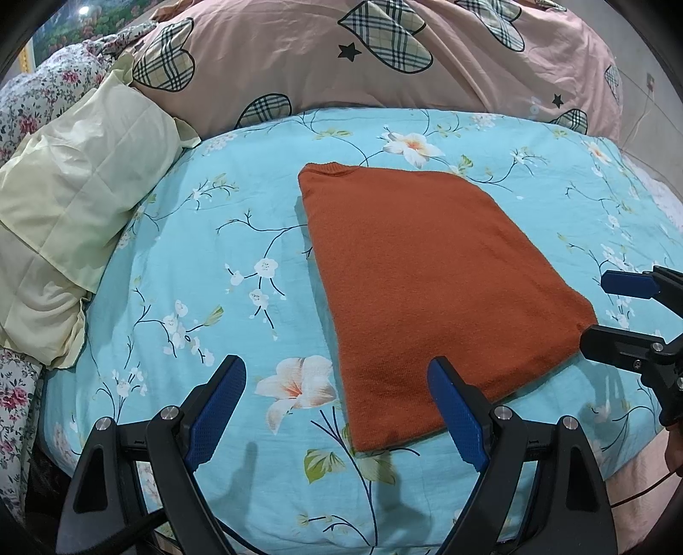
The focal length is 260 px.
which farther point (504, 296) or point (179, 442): point (504, 296)
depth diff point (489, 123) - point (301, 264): 147 mm
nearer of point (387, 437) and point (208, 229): point (387, 437)
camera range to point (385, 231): 248 mm
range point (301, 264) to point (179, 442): 234 mm
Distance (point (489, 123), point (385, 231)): 465 mm
